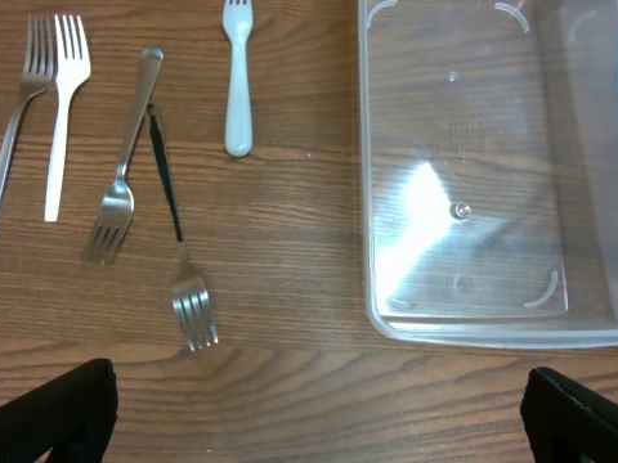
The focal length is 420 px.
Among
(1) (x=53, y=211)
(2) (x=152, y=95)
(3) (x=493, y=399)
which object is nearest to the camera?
(3) (x=493, y=399)

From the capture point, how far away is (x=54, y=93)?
1.148ft

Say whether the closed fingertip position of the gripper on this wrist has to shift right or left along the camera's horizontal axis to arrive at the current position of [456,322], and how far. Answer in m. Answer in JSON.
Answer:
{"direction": "right", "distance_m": 0.110}

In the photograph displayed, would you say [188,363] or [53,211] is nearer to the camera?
[188,363]

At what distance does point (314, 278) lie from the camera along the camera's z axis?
32.0 cm

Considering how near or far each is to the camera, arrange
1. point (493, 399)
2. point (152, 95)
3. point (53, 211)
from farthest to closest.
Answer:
point (152, 95)
point (53, 211)
point (493, 399)

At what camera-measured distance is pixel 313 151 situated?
13.46 inches

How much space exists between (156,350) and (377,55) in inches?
11.79

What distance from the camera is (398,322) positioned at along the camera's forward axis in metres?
0.313

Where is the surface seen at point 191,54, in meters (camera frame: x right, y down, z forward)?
(-0.100, -0.151, 0.360)

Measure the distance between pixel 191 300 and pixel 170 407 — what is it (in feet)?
0.250

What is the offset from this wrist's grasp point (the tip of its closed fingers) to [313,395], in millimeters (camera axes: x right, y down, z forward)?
(1, 85, 206)

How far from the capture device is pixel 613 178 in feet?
1.115

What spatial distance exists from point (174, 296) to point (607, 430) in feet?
0.945

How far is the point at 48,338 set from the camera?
1.010 feet

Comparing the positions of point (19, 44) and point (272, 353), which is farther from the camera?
point (19, 44)

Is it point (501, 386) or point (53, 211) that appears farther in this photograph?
point (53, 211)

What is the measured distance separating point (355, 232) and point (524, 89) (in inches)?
7.78

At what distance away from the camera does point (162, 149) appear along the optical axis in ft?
1.115

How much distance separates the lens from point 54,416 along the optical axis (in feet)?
0.246

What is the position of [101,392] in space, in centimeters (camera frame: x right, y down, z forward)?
(-4.4, 3.5, 9.0)

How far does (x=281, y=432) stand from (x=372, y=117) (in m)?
0.255

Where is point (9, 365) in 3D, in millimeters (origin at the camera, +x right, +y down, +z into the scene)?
(-215, 97, 304)

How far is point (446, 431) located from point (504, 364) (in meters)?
0.066

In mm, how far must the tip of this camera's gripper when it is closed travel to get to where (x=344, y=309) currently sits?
223

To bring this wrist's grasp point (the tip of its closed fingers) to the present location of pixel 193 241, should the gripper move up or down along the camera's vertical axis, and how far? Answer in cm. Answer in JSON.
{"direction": "up", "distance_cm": 2.7}

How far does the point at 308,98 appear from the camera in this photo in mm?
352
